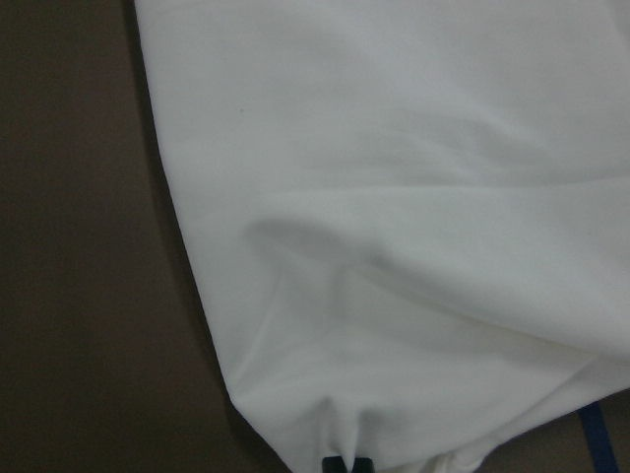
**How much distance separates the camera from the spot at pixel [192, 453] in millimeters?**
169 millimeters

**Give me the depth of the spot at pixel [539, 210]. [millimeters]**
206 millimeters

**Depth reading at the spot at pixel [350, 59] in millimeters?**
219 millimeters

